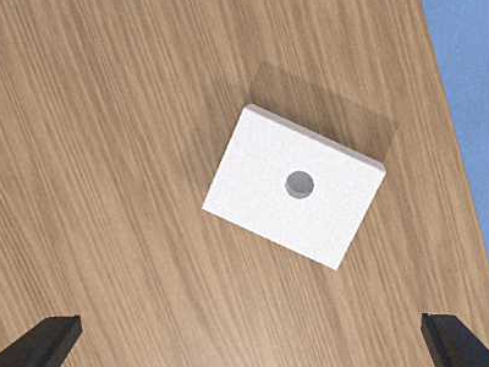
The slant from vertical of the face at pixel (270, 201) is 90°.
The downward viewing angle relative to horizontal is 73°.
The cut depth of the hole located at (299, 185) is 1.0 cm.
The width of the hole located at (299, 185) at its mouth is 1.2 cm.
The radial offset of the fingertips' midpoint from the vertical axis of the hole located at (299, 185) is 0.7 cm.
